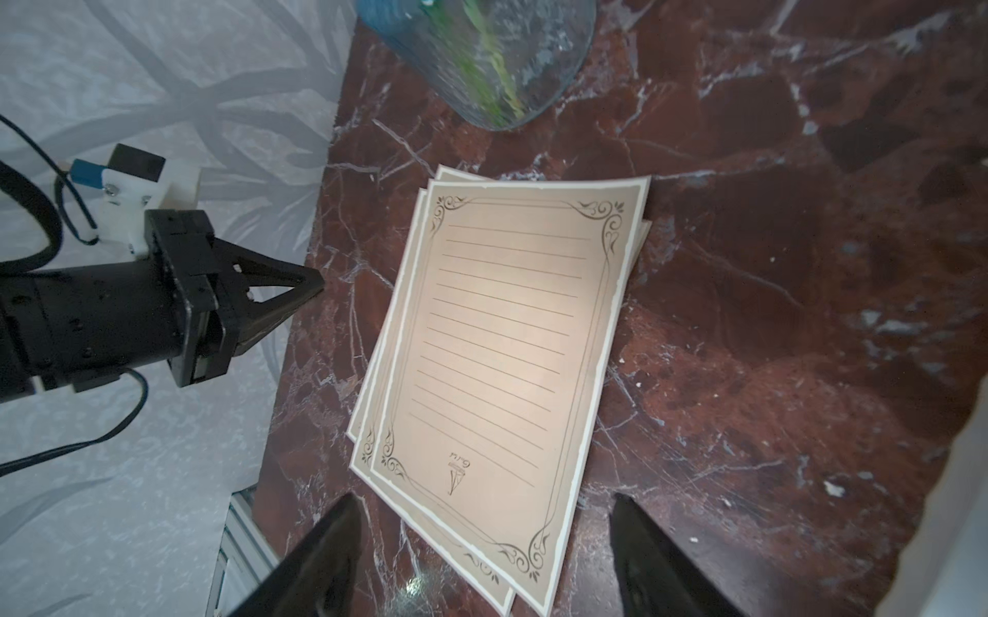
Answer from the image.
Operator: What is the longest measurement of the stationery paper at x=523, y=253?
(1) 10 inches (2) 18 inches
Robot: 1
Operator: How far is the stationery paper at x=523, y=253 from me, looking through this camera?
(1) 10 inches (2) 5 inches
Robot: 1
